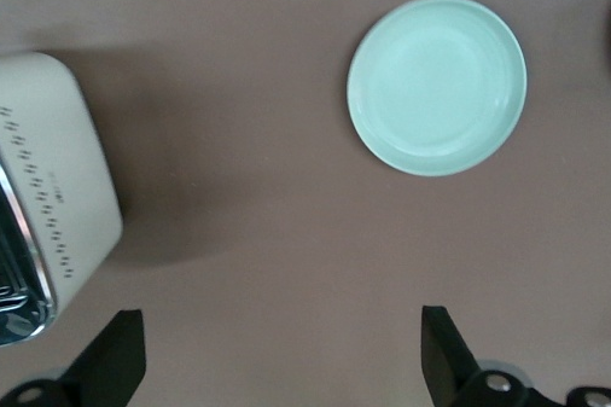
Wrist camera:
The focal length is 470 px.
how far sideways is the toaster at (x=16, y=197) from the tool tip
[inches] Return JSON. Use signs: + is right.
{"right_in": -9.4}
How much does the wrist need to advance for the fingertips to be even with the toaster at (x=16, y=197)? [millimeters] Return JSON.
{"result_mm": 221}
